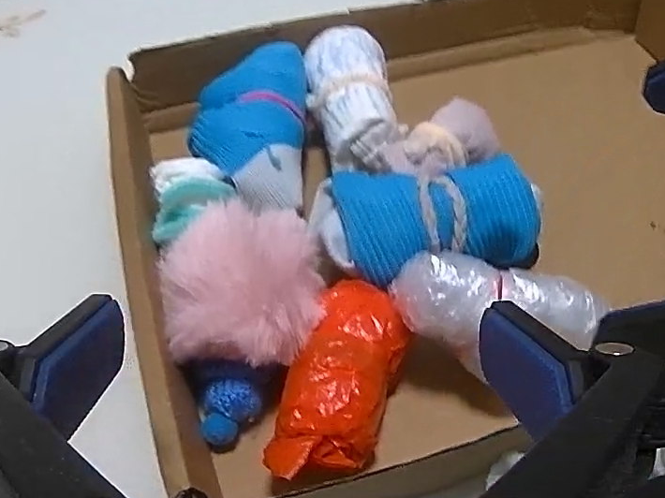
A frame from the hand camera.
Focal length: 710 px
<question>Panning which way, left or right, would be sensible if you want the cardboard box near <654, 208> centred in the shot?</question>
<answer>right</answer>
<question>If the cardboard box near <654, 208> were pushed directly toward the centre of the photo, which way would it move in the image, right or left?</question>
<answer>left</answer>
